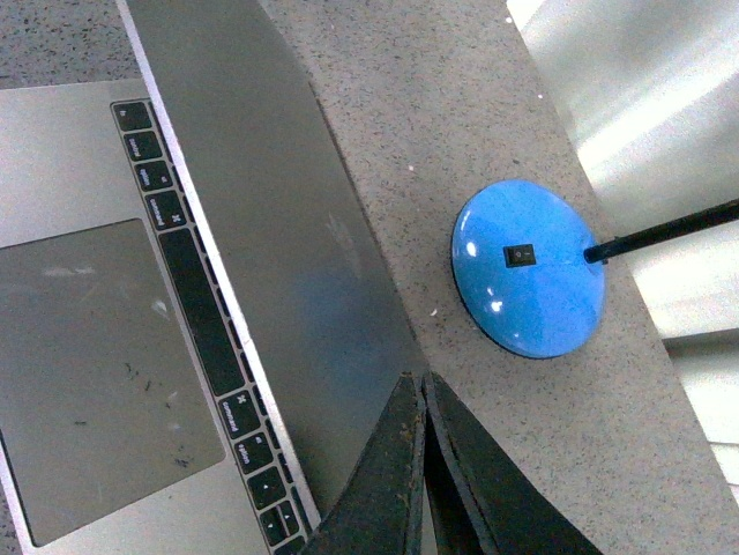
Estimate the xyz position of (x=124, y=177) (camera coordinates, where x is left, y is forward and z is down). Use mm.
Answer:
(134, 249, -58)

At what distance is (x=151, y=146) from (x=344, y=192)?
0.372ft

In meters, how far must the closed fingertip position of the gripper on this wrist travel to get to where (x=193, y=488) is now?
0.17

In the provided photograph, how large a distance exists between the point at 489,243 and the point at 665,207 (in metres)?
0.18

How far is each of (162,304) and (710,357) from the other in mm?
426

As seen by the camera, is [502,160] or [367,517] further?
[502,160]

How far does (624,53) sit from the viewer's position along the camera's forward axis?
39.6 centimetres

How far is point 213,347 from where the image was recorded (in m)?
0.24

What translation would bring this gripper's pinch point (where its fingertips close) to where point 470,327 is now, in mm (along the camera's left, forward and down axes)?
(-62, 220, 9)

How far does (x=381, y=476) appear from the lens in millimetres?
67

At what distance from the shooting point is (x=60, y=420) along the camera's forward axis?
21.0cm

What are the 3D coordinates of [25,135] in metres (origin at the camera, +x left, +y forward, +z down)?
(0.178, 0.236, -0.076)

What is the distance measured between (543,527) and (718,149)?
378 millimetres

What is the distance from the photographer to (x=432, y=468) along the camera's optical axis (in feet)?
0.28

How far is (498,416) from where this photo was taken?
310mm

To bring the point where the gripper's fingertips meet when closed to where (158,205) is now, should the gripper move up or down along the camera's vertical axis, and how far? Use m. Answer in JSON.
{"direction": "up", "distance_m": 0.065}

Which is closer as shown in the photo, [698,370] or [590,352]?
[590,352]

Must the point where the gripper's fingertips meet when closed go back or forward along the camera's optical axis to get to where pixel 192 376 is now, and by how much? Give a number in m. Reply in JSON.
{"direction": "forward", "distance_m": 0.136}

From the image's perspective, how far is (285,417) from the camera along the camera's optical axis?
10.1cm

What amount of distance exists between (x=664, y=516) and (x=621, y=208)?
0.25m

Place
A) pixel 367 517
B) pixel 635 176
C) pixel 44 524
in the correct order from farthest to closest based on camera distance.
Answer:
pixel 635 176, pixel 44 524, pixel 367 517

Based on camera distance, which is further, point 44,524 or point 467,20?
point 467,20

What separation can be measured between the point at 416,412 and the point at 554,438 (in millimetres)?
284

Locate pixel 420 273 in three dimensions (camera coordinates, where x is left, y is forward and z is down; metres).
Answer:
(-0.035, 0.316, -0.007)

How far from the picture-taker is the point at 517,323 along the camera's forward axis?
0.32 m

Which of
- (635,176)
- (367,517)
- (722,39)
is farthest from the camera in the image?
(635,176)

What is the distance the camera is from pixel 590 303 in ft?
1.13
